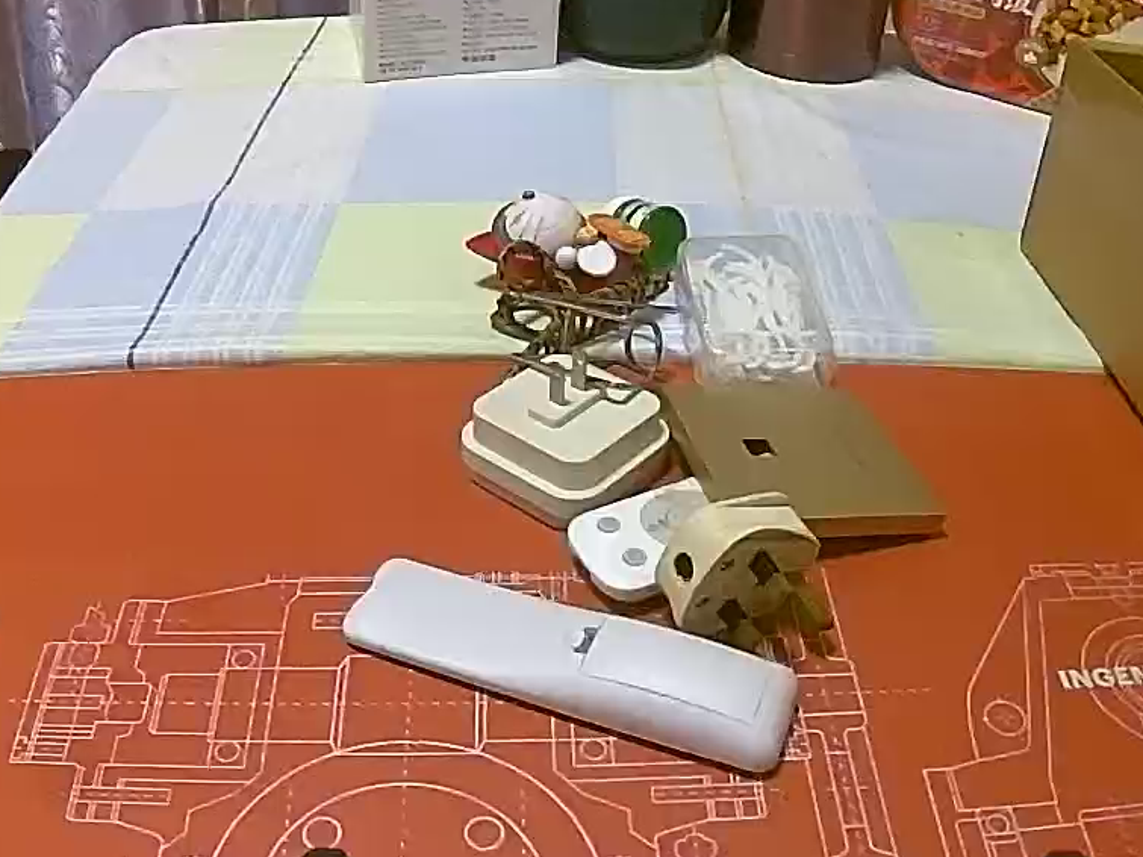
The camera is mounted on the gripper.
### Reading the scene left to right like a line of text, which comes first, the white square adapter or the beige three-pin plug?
the white square adapter

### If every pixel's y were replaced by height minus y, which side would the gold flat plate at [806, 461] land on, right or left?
right

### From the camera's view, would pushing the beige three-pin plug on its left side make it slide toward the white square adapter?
no

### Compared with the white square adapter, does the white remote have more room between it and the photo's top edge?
yes

